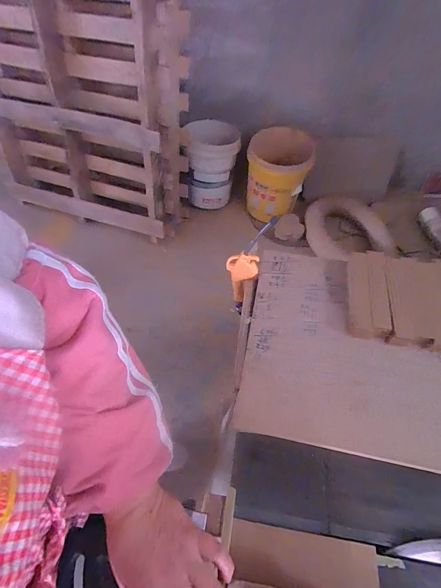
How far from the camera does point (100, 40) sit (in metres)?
1.228

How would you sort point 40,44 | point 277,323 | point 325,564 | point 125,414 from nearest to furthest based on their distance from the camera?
point 125,414, point 325,564, point 277,323, point 40,44

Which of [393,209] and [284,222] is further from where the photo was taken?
[393,209]

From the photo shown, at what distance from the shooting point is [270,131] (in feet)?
5.174

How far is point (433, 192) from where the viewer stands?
1706mm

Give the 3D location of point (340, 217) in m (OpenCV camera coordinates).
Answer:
(0.669, -0.428, 1.663)

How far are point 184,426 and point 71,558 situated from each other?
2.688ft

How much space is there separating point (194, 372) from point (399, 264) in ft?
3.130

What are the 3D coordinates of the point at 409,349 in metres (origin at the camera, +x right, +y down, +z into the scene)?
(0.285, 0.084, 0.451)

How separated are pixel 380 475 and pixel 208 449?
787 mm

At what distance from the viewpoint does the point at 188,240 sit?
167.5 cm

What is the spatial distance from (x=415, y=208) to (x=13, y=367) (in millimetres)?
2051

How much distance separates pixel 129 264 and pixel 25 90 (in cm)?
90.7

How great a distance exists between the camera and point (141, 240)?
163.6 centimetres

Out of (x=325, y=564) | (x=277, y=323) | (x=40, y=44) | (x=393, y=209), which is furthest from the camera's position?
(x=393, y=209)

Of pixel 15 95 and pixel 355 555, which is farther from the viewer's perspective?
pixel 15 95

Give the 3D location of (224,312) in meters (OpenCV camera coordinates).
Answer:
(0.022, 0.089, 1.443)

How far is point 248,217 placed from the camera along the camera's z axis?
67.78 inches

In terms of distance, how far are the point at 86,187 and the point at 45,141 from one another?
0.297 m

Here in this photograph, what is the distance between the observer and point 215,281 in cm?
158.4

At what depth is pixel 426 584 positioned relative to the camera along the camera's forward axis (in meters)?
0.322

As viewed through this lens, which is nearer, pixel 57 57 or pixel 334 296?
pixel 334 296

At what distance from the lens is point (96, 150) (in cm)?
152.0
